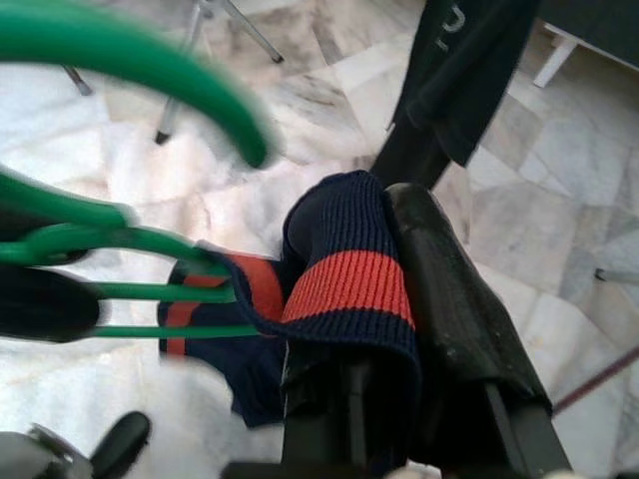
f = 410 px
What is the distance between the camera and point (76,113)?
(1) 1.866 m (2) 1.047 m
(2)
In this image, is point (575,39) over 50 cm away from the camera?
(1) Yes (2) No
(1)
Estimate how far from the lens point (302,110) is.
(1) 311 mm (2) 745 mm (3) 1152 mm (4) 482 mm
(3)
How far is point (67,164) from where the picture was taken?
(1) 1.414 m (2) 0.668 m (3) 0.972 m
(3)
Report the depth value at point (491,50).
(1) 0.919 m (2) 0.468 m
(2)
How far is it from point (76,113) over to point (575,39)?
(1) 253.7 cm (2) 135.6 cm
(2)
